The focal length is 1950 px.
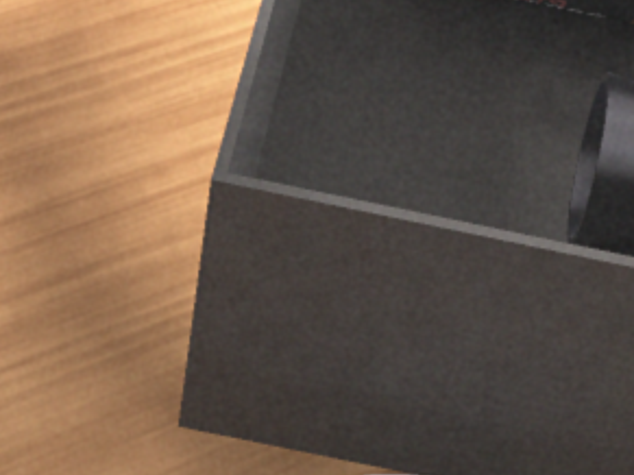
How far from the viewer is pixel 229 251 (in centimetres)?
60.1

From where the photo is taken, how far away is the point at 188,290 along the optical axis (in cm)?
70.9

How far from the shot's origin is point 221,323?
62.5cm

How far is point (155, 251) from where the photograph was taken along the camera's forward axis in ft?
2.361

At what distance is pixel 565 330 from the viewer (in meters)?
0.602

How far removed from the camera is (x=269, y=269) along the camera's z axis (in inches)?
23.76

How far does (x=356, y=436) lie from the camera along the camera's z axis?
65.6 cm

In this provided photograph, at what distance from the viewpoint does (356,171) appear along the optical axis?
29.84 inches

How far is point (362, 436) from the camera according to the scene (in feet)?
2.149
